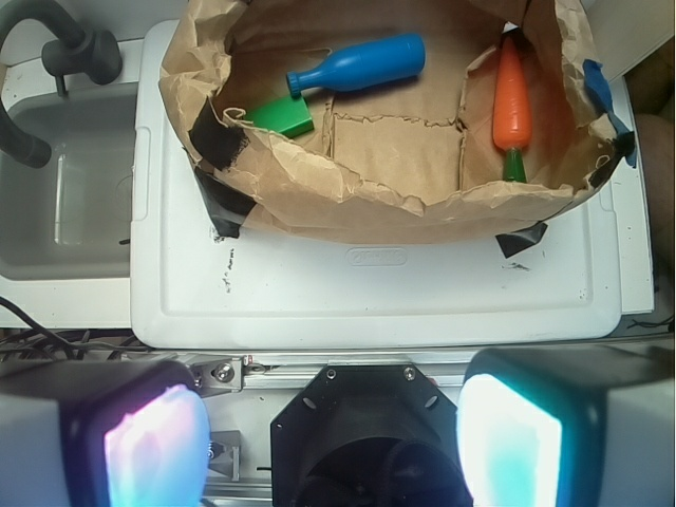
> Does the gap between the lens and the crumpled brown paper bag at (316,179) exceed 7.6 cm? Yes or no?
yes
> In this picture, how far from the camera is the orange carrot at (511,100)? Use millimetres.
about 268 mm
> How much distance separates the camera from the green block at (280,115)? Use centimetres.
about 27.6 cm
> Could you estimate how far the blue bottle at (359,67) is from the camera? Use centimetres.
about 26.5 cm
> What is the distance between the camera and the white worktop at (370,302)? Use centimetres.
about 28.1 cm
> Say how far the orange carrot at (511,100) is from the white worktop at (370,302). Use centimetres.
about 19.7 cm
